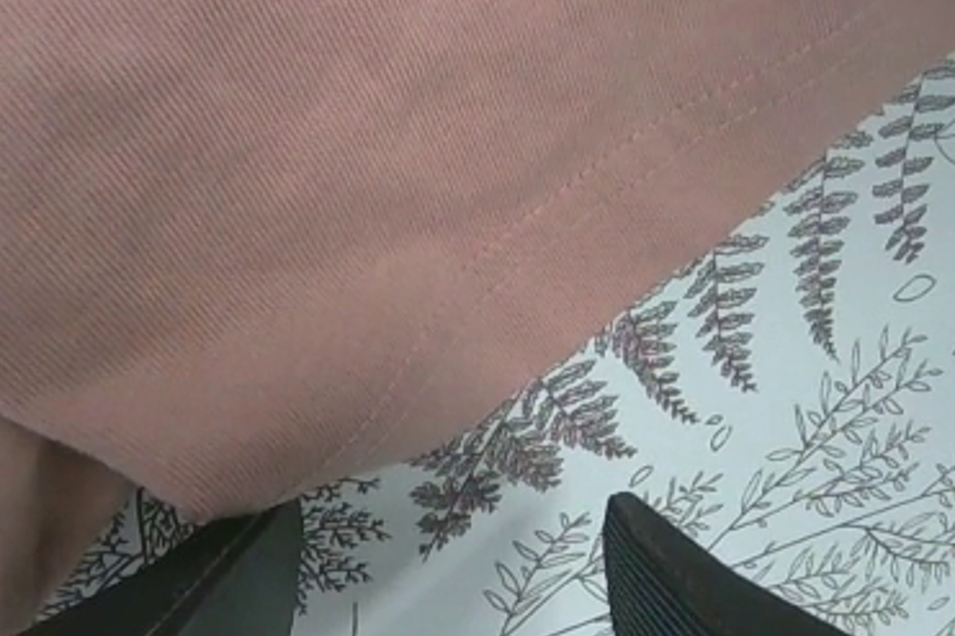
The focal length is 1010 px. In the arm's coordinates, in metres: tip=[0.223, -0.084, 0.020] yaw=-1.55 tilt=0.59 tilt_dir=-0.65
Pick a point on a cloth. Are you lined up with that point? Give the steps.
Cloth: at (171, 127)
Spot straight below the gripper: (414, 475)
Gap right in the image ≈ -0.035 m
Gap up in the image ≈ 0.060 m
Image right, in the arm's axes = (cos(yaw), sin(yaw)) = (cos(-1.55), sin(-1.55)) = (0.021, -1.000)
Image up, in the arm's axes = (-sin(yaw), cos(yaw)) = (1.000, 0.021)
Move = gap right * image right + gap up * image up = -0.035 * (0.021, -1.000) + 0.060 * (1.000, 0.021) = (0.059, 0.036) m
Goal = tip + move = (0.223, -0.084) + (0.059, 0.036) = (0.282, -0.048) m
Distance to move = sqrt(0.059^2 + 0.036^2) = 0.069 m
Lined up (within 0.02 m)? 0.069 >= 0.02, so no
